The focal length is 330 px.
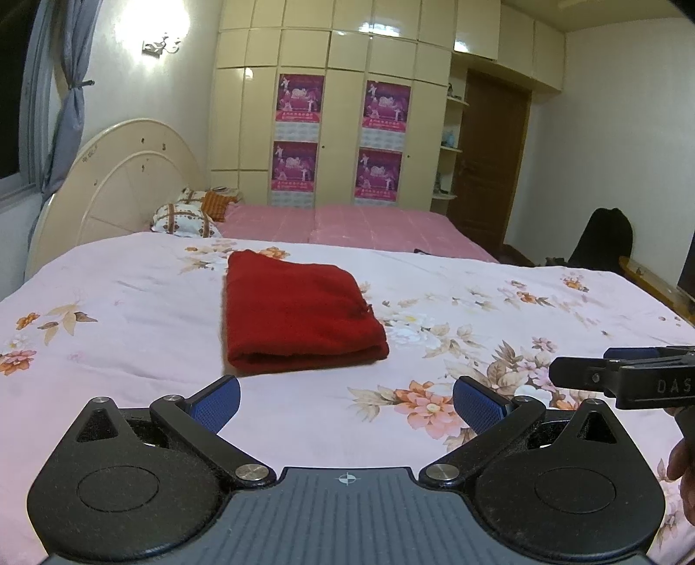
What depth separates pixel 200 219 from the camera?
1521 mm

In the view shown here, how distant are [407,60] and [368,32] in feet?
1.41

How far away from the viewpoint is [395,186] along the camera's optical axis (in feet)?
9.23

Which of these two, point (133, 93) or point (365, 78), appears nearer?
point (133, 93)

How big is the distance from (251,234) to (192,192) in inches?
28.85

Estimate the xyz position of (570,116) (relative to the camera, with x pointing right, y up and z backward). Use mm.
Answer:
(2230, 1852, -2270)

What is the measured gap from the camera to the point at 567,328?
1.865 feet

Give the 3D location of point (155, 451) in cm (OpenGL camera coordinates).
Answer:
(-4.5, -3.5, -6.1)

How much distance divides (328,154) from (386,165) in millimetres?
531

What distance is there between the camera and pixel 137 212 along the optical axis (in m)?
1.46

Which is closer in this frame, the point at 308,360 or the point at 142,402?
the point at 142,402

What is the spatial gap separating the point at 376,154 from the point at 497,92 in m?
1.69

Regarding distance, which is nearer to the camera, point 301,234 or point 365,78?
point 301,234

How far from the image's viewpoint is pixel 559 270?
846 millimetres

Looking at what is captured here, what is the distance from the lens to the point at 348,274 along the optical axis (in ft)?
1.84

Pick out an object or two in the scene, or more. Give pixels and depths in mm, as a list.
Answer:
- black bag [602,239]: 1962 mm
- red garment [300,313]: 441 mm
- cream headboard [117,196]: 1248 mm
- flowered pink bedspread [130,313]: 451 mm

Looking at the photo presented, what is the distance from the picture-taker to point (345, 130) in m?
2.53

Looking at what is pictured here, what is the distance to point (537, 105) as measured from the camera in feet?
8.97
